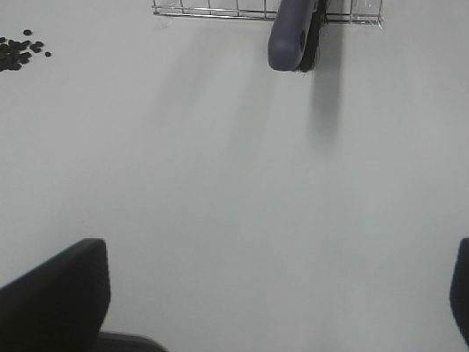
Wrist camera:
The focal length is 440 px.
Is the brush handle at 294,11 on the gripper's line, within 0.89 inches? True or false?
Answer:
false
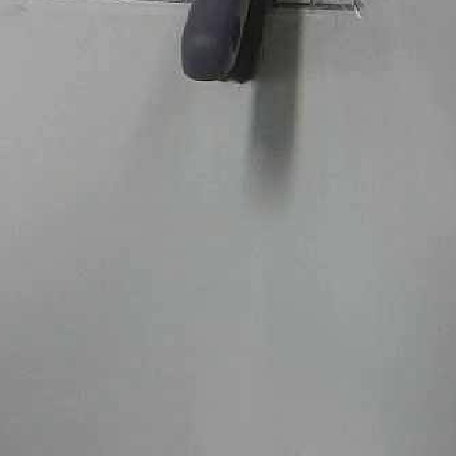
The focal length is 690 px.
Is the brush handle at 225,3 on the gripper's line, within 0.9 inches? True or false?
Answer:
false
